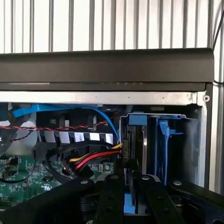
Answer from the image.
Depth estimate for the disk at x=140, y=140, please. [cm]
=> 18 cm
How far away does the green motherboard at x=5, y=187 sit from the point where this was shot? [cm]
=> 35 cm
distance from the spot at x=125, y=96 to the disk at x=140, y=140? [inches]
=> 2 in
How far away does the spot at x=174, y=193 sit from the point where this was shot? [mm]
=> 96 mm
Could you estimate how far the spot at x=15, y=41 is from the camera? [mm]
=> 365 mm
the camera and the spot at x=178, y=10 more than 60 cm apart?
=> no
